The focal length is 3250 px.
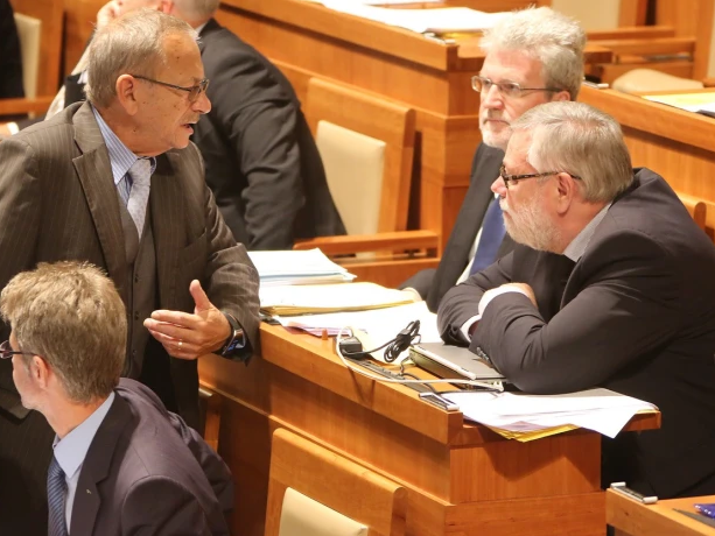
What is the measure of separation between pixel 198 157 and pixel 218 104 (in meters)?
2.40

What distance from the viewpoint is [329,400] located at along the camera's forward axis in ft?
21.0

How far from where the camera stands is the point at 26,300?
5342 mm

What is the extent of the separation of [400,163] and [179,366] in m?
2.80

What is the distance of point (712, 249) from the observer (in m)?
6.07

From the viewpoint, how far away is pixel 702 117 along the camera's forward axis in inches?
310

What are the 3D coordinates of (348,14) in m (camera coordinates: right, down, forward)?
(-0.03, -0.78, 10.03)

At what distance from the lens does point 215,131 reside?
9370 millimetres

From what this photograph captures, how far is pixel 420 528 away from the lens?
19.5 ft

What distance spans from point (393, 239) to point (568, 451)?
10.7ft

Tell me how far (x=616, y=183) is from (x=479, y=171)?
1814 mm

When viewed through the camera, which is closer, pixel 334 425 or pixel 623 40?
pixel 334 425

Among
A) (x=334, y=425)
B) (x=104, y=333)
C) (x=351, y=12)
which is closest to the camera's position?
(x=104, y=333)

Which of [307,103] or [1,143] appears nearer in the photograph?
[1,143]

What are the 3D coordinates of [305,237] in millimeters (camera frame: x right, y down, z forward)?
(-156, -92, 9670)

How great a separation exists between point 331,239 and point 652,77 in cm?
221

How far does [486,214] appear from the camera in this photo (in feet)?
25.6

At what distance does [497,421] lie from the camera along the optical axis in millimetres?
5653

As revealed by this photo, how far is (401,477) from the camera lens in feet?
19.9

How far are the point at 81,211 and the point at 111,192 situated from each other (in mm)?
81

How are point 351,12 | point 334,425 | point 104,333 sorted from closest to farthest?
point 104,333
point 334,425
point 351,12

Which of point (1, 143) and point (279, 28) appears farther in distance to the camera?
point (279, 28)

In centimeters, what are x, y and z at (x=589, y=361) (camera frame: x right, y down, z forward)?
(42, 17, 587)
